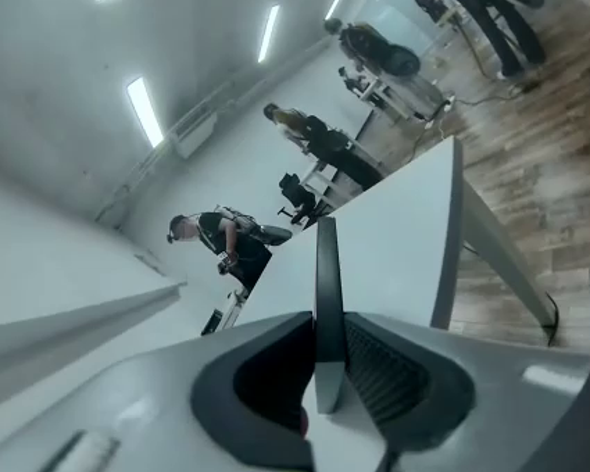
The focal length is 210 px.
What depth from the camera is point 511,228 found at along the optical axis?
2.033 feet

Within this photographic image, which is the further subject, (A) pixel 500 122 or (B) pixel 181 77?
(B) pixel 181 77

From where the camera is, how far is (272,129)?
421.3 cm

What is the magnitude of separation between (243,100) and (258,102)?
64.6cm

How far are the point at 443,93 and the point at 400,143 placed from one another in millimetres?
843

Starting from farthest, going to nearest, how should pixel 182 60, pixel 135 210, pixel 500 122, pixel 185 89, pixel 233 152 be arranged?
pixel 233 152, pixel 135 210, pixel 185 89, pixel 182 60, pixel 500 122

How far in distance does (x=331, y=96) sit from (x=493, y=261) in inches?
234.04

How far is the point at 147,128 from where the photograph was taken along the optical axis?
6.971 ft

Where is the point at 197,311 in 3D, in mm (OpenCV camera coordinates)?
(-1257, 987, 2604)

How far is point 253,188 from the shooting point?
394.8 centimetres

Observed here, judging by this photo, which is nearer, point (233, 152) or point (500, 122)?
point (500, 122)

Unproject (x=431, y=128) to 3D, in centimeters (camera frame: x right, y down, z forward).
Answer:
(139.0, -109.4, 169.6)

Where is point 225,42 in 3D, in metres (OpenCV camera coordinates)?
(-1.342, -3.304, 2.715)

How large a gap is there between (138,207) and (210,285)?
6.074ft

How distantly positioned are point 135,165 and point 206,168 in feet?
4.335

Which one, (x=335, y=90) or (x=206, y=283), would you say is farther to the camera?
(x=335, y=90)

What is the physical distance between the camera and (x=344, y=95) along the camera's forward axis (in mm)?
4977

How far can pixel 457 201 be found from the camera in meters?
0.181

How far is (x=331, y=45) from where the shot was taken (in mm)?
5165

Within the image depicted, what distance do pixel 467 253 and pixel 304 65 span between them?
20.457ft

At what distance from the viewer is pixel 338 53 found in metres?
5.205

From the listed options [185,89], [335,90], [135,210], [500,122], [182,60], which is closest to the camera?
[500,122]

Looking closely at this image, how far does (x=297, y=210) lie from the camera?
11.060 ft
